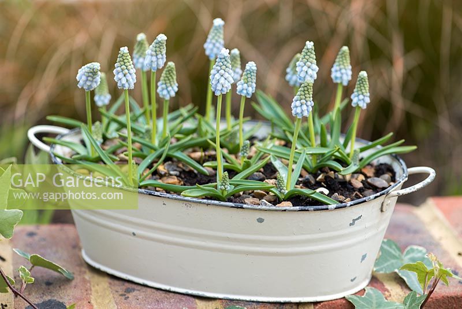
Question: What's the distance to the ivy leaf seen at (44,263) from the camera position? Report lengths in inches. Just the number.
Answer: 31.4

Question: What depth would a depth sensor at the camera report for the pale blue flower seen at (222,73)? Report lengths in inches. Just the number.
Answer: 29.4

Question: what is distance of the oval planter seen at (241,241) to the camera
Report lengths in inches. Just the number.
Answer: 30.3

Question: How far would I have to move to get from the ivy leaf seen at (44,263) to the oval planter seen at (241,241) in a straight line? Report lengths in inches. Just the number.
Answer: 7.1

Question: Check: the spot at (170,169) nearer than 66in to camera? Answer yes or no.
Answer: yes

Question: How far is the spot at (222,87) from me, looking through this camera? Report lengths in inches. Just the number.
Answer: 29.5

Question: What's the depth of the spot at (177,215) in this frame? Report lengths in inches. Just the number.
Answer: 30.4

